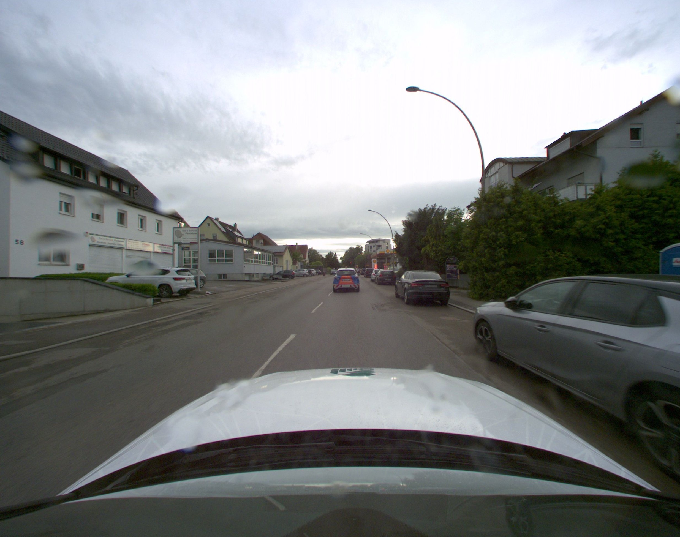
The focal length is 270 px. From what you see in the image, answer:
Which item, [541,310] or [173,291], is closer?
[541,310]

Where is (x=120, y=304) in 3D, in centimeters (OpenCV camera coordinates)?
(-938, 153, 1178)

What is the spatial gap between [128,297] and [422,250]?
18.8 metres

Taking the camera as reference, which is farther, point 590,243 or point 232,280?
point 232,280

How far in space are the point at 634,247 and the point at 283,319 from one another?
13.4m

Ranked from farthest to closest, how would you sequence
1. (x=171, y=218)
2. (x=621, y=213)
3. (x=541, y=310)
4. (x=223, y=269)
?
1. (x=223, y=269)
2. (x=171, y=218)
3. (x=621, y=213)
4. (x=541, y=310)

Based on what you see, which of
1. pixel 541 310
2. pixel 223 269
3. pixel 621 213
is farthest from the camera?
pixel 223 269

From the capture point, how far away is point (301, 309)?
1020cm

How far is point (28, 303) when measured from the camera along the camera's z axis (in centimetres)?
1189

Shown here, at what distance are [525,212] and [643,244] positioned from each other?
16.3ft

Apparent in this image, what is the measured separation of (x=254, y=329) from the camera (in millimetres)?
7056

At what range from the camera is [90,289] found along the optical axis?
38.8ft

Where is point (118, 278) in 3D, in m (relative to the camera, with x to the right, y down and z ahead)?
(-11.51, 0.53, 14.33)

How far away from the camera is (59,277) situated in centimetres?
1461

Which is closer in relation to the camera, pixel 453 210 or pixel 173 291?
pixel 173 291

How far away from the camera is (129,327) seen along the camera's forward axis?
801 centimetres

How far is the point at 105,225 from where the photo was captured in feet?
68.6

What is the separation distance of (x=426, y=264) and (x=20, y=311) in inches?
907

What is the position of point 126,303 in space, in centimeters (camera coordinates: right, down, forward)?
(-911, 146, 1177)

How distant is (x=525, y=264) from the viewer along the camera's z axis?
10.6 m

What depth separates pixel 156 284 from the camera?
46.6 ft

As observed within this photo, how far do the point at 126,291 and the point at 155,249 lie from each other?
670 inches

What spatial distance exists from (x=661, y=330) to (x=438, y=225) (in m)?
20.8
